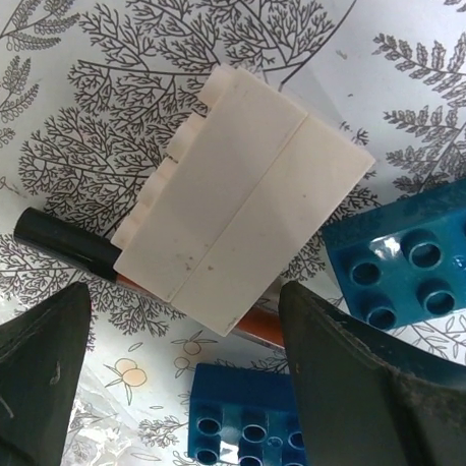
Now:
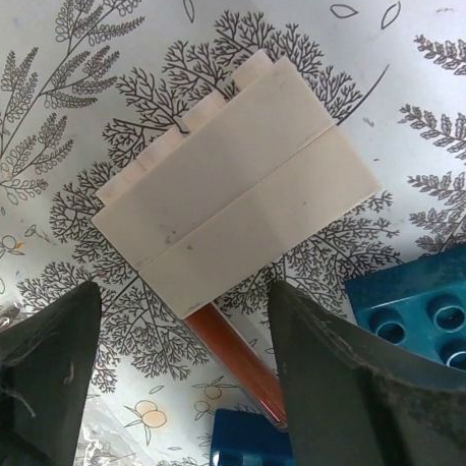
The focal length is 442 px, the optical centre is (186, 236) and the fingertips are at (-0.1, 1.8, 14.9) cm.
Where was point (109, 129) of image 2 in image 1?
[74, 72]
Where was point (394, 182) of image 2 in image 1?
[369, 119]
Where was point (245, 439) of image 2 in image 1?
[224, 393]
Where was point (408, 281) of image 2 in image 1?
[386, 225]
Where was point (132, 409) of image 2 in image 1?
[112, 368]
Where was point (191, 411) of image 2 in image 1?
[171, 368]
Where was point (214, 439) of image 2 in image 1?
[193, 394]
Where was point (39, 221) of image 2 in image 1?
[8, 172]
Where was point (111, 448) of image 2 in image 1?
[93, 408]
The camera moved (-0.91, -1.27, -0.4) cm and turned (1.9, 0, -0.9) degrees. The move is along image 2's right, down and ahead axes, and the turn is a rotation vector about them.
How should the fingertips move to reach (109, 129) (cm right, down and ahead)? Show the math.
Match in image 1: (74, 72)
Lens distortion: small
With the camera's turn undone = (74, 72) rotated by (-1.9, 0, 0.9) degrees = (78, 87)
Parallax in y = 87 - 129 = -42 px
Pixels from centre = 87 - 236 = -149 px
Depth = (focal length × move down - pixels from centre × move ahead) / parallax = (442 × (-1.27) - (-149) × (-0.4)) / (-42) = (-561.34 - 59.6) / (-42) = -620.94 / (-42) = 14.8 cm
Right of the camera = (x - centre x) × depth / focal length = (109 - 186) × 14.8 / 442 = -2.6 cm
Down from the camera = (y - centre y) × depth / focal length = (129 - 236) × 14.8 / 442 = -3.6 cm
From the fingertips = (right, down, depth) - fingertips = (-2.6, -3.6, 14.8) - (-0.1, 1.8, 14.9) = (-2.5, -5.4, -0.1) cm
Between the fingers? no
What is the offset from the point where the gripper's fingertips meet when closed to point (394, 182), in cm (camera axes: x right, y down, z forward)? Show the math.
Match in image 1: (369, 119)
Lens distortion: small
With the camera's turn undone = (369, 119) rotated by (-1.9, 0, 0.9) degrees = (369, 137)
Parallax in y = 137 - 182 = -45 px
Pixels from centre = 137 - 236 = -99 px
Depth = (focal length × move down - pixels from centre × move ahead) / parallax = (442 × (-1.27) - (-99) × (-0.4)) / (-45) = (-561.34 - 39.6) / (-45) = -600.94 / (-45) = 13.4 cm
Right of the camera = (x - centre x) × depth / focal length = (394 - 186) × 13.4 / 442 = 6.3 cm
Down from the camera = (y - centre y) × depth / focal length = (182 - 236) × 13.4 / 442 = -1.6 cm
From the fingertips = (right, down, depth) - fingertips = (6.3, -1.6, 13.4) - (-0.1, 1.8, 14.9) = (6.4, -3.4, -1.5) cm
Between the fingers? no
